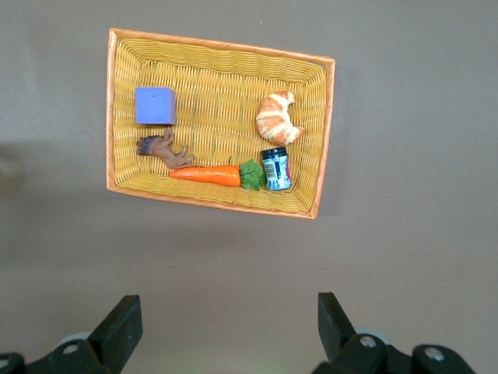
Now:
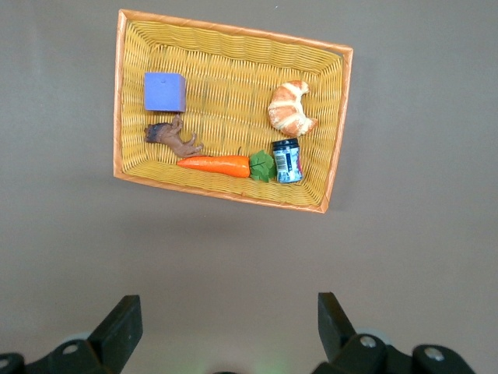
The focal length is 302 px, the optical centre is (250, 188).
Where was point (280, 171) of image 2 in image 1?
[270, 178]
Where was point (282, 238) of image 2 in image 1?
[275, 245]
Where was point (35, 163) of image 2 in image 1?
[29, 178]
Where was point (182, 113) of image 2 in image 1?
[173, 125]
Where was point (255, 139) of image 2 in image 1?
[245, 149]
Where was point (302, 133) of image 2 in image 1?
[290, 142]
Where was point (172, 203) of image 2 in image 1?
[165, 214]
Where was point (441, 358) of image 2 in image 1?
on the gripper
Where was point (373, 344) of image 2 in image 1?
on the gripper
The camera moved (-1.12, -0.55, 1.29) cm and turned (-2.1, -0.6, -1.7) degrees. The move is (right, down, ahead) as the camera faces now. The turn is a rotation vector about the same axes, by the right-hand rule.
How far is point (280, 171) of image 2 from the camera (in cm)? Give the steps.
Same point in image 1: (270, 178)
Lens distortion: small
Without the rotation = (270, 178) rotated by (2.1, 0.6, 1.7) degrees = (274, 168)
Shift in x = 274 - 280 = -6 px, too small to triangulate
Depth by eye: about 56.0 cm
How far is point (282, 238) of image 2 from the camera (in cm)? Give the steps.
Same point in image 1: (275, 245)
Lens distortion: small
Without the rotation = (275, 245) rotated by (2.1, 0.6, 1.7) degrees = (276, 234)
Shift in x = 276 - 282 = -6 px, too small to triangulate
Depth by eye: about 62.0 cm
